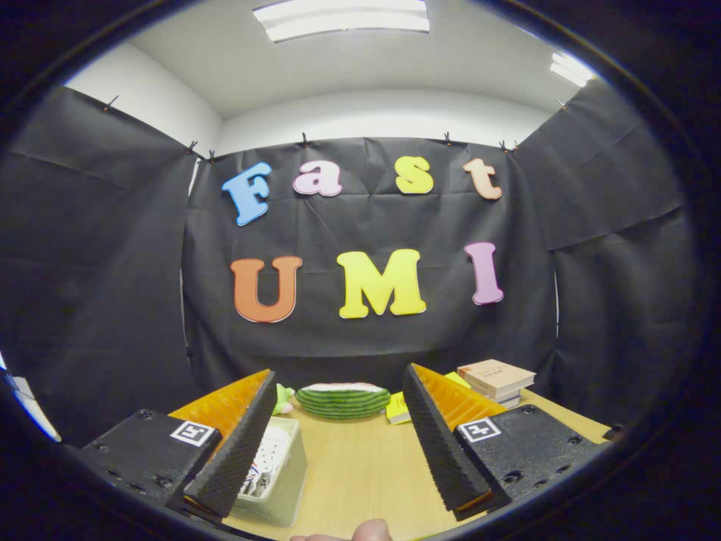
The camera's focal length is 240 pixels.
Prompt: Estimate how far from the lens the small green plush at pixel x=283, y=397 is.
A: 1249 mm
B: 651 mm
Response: B: 651 mm

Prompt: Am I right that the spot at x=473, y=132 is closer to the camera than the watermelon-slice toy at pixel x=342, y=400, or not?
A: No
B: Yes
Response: A: No

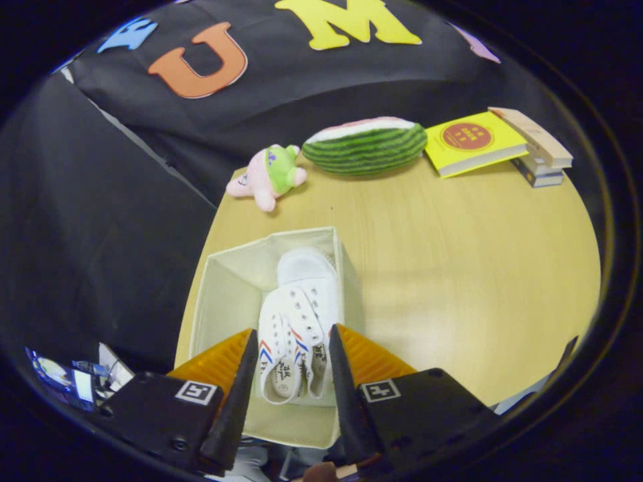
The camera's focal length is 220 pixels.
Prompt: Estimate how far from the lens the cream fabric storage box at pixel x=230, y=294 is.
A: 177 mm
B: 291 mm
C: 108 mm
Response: B: 291 mm

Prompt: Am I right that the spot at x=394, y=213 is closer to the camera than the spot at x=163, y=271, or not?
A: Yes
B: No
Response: A: Yes

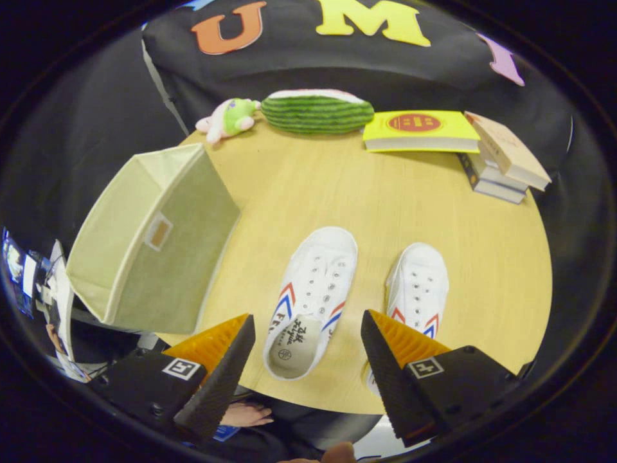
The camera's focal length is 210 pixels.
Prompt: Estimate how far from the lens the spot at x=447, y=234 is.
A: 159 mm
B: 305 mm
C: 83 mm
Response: B: 305 mm

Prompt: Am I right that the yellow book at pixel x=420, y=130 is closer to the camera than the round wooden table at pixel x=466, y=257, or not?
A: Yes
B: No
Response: B: No

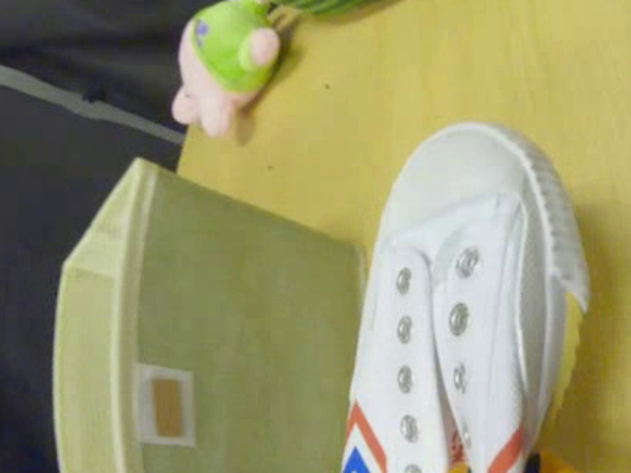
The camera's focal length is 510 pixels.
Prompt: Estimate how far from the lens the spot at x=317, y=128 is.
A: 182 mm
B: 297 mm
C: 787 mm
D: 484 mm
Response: D: 484 mm

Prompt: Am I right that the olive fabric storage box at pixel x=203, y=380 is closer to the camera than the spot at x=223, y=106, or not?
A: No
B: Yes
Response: B: Yes

